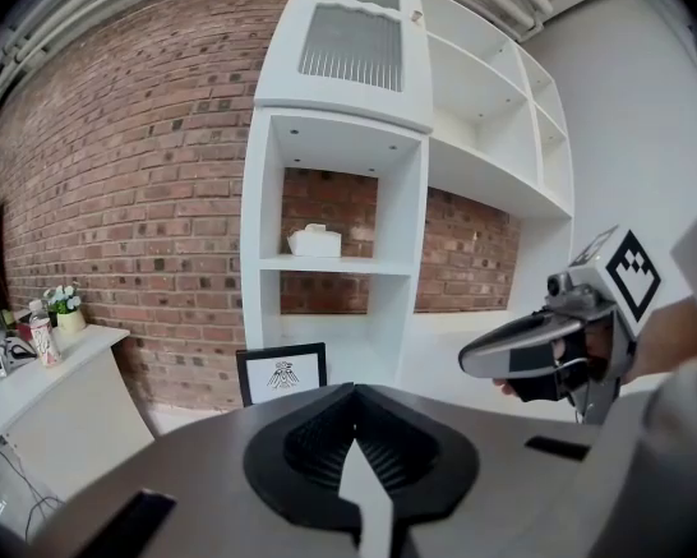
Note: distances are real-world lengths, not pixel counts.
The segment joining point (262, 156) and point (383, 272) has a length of 26.6 centimetres.
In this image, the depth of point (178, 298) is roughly 51.6 centimetres.
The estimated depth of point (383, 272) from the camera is 32.3 centimetres.
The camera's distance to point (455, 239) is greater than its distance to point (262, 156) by 46.4 centimetres.
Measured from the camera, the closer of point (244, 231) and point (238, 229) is point (244, 231).
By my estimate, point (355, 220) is 60.8 centimetres from the camera.
